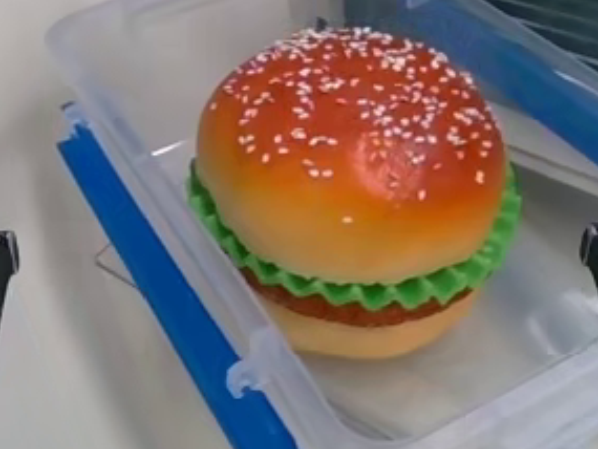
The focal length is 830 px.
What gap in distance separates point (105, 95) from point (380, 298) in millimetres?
111

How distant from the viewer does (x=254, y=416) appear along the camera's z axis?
0.671ft

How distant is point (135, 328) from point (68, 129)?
0.447 feet

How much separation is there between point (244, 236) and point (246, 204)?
1.1cm

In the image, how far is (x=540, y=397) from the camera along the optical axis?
0.186 meters

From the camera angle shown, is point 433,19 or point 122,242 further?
point 433,19

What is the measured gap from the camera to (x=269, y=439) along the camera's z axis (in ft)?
0.664

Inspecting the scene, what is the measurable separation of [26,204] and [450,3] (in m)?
0.203

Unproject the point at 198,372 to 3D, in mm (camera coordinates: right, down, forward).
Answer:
(-26, 38, 214)

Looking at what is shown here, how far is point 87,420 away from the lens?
0.286 metres

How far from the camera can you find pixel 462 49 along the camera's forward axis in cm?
31.7

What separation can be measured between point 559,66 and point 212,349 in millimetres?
156

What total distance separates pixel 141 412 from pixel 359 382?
0.076 meters

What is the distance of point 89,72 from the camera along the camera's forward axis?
0.273m

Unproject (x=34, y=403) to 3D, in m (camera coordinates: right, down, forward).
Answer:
(-0.093, 0.063, 0.291)

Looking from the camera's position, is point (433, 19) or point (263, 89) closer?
point (263, 89)

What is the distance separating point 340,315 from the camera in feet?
0.796

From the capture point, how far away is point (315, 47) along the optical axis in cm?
25.5

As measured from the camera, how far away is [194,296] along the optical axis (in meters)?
0.223

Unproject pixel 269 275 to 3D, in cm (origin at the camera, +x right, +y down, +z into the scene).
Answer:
(-0.9, 1.5, 24.1)
